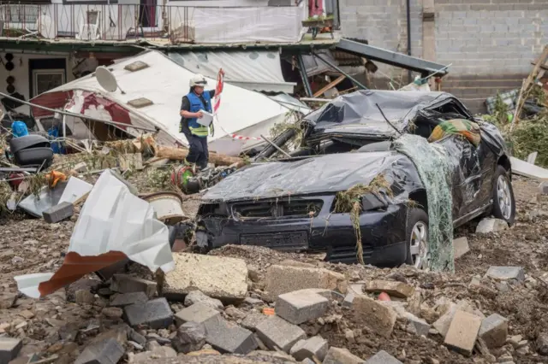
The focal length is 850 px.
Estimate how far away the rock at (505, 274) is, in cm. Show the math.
Edge pixels: (486, 272), (524, 274)
True span ≈ 29.5 cm
Apparent span = sqrt((524 - 486)^2 + (274 - 272)^2) = 38 px
Depth = focal length * true span / apparent span = 850 * 29.5 / 38 = 659.9 cm
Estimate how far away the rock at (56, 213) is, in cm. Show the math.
Edge pixels: (43, 219), (74, 206)
True span ≈ 35.2 cm
Apparent span = sqrt((74 - 43)^2 + (219 - 206)^2) = 34 px
Depth = focal length * true span / apparent span = 850 * 35.2 / 34 = 880.0 cm
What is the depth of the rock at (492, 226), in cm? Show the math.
Edge pixels: (476, 226), (508, 226)
True span ≈ 34.8 cm
Apparent span = 508 - 476 = 32 px
Depth = focal length * true span / apparent span = 850 * 34.8 / 32 = 924.4 cm
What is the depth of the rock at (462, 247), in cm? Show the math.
Edge pixels: (459, 237), (459, 258)
True span ≈ 20.4 cm
Apparent span = 258 - 237 = 21 px
Depth = focal length * true span / apparent span = 850 * 20.4 / 21 = 825.7 cm
